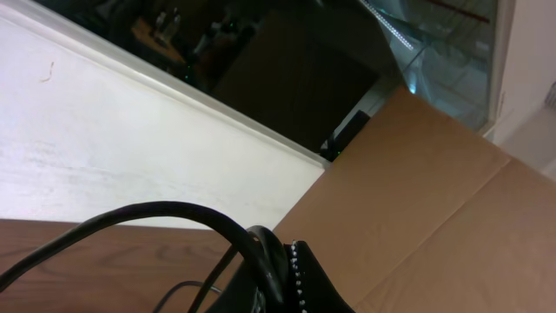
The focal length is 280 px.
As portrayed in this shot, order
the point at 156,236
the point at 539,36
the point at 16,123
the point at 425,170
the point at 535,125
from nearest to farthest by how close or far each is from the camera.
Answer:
1. the point at 16,123
2. the point at 156,236
3. the point at 425,170
4. the point at 539,36
5. the point at 535,125

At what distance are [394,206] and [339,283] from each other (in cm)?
32.9

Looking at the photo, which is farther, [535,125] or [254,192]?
[535,125]

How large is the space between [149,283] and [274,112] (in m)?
0.69

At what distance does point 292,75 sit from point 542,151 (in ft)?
10.20

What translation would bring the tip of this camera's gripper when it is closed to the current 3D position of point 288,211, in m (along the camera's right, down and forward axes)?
(0.037, 0.190, 1.062)

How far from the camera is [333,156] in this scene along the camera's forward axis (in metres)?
1.11

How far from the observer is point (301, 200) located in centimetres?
113.8

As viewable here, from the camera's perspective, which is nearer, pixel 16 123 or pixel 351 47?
pixel 16 123

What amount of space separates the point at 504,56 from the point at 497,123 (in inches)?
39.32

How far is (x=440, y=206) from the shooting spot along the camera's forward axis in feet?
2.81

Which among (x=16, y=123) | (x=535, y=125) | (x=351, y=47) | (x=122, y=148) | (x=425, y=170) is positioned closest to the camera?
(x=16, y=123)

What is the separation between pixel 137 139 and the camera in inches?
22.21

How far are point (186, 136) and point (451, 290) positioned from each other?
32.81 inches

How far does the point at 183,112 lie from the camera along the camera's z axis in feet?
1.92

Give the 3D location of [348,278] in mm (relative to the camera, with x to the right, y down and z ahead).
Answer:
(235, 416, 963)

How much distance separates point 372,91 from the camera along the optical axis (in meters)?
1.12

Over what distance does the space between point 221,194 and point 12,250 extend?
1.499 feet

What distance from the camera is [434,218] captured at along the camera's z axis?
2.819 ft

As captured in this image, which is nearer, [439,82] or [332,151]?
[332,151]

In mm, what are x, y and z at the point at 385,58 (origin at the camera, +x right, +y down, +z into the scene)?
(414, -387, 1107)

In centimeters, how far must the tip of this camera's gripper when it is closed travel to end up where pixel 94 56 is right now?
48.2

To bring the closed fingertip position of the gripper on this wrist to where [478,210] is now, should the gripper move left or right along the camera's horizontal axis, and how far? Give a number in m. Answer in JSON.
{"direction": "right", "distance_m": 0.570}

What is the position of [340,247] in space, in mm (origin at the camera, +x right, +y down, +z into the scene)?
(214, 322, 1004)

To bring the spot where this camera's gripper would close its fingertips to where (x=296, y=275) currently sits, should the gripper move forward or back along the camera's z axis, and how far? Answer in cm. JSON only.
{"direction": "back", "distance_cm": 2.4}

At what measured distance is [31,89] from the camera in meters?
0.41

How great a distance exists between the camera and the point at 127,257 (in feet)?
2.05
